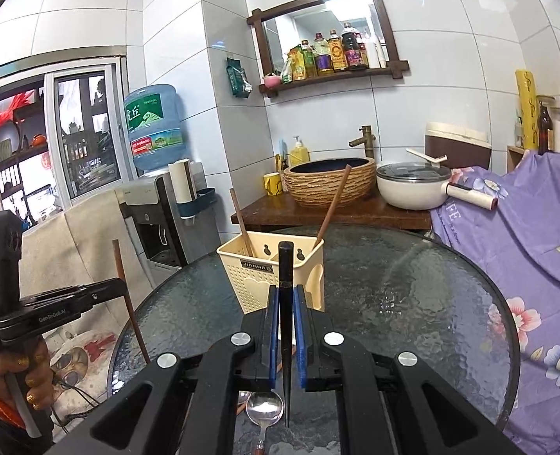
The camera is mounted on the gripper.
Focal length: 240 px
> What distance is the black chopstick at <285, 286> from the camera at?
From the viewpoint of this photo, the black chopstick at <285, 286> is 118 millimetres away.
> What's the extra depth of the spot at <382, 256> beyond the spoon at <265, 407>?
The camera's distance to the spot at <382, 256> is greater than its distance to the spoon at <265, 407> by 303 millimetres.
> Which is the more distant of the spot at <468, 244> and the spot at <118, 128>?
Ranking the spot at <468, 244> and the spot at <118, 128> by depth, the farther comes out as the spot at <118, 128>.
